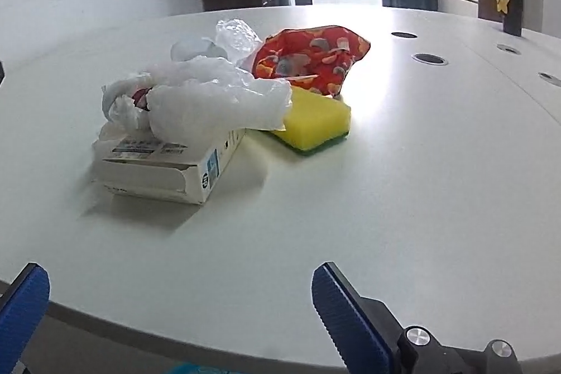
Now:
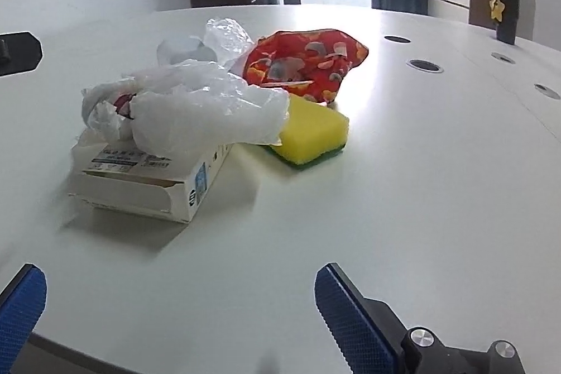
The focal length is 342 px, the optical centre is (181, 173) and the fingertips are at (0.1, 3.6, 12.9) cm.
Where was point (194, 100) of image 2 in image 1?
[204, 91]
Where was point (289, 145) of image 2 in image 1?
[293, 131]
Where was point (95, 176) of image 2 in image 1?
[115, 162]
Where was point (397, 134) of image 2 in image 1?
[400, 123]
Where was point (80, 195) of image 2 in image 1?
[101, 181]
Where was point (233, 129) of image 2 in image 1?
[239, 115]
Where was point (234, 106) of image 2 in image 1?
[240, 95]
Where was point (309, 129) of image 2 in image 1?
[312, 117]
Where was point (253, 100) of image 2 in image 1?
[258, 90]
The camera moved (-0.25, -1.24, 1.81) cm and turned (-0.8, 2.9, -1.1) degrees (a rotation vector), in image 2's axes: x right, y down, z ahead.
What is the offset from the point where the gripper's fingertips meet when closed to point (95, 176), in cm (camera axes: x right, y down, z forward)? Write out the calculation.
In image 1: (115, 162)
Lens distortion: small
Corrected for the turn = (115, 162) rotated by (0.8, -2.9, 1.1) degrees = (97, 156)
Parallax in y = 156 - 176 = -20 px
Pixels from centre = 156 - 173 = -17 px
Depth = (focal length · move down - pixels from centre · move ahead) / parallax = (342 · (-1.24) - (-17) · 1.81) / (-20) = (-424.08 - (-30.77)) / (-20) = -393.31 / (-20) = 19.7 cm
Right of the camera = (x - centre x) · depth / focal length = (95 - 181) · 19.7 / 342 = -5.0 cm
Down from the camera = (y - centre y) · depth / focal length = (176 - 173) · 19.7 / 342 = 0.2 cm
From the fingertips = (right, down, depth) - fingertips = (-5.0, 0.2, 19.7) - (0.1, 3.6, 12.9) = (-5.1, -3.4, 6.8) cm
Between the fingers? no
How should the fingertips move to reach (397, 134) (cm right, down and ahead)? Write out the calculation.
In image 1: (400, 123)
Lens distortion: too large to triangulate
Depth by eye ≈ 25.9 cm
Right of the camera ≈ 19.3 cm
Down from the camera ≈ -3.5 cm
From the fingertips = (right, down, depth) - fingertips = (19.3, -3.5, 25.9) - (0.1, 3.6, 12.9) = (19.2, -7.1, 13.0) cm
Between the fingers? no
